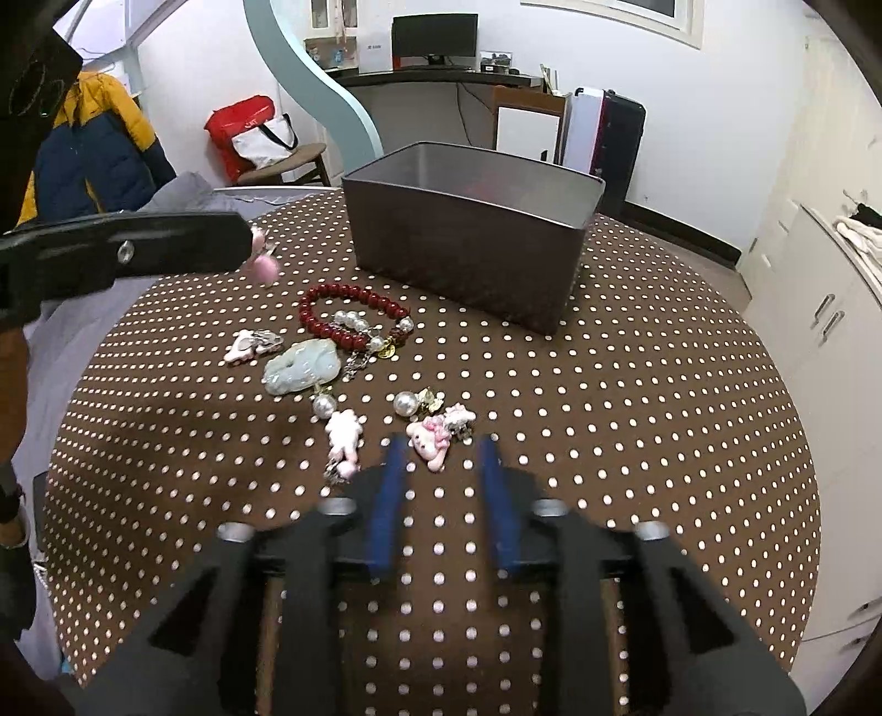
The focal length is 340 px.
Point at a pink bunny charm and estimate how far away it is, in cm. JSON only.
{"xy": [430, 438], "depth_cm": 13.8}
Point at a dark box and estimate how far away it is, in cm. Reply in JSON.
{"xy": [485, 229], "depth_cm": 15.5}
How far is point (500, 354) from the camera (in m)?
0.174
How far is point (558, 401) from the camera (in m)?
0.155
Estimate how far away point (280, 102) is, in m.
1.369
